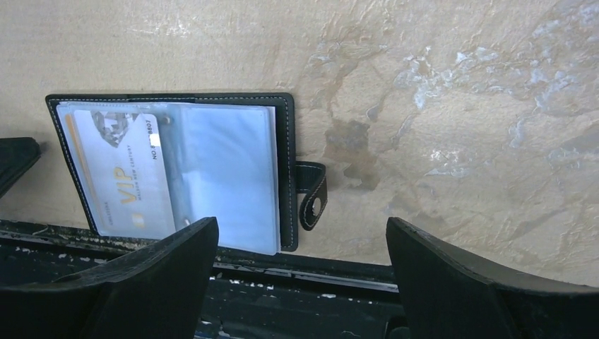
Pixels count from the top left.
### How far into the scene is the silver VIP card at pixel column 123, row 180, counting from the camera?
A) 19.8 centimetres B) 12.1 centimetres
A

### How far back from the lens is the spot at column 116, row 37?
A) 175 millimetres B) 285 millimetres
A

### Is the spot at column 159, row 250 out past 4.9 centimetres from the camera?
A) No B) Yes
B

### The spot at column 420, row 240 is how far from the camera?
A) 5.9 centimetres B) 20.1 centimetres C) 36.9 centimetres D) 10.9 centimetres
D

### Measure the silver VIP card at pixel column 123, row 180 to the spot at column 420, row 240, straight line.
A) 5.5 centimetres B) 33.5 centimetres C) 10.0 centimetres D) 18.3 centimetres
D

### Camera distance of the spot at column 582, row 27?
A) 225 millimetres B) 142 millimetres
B

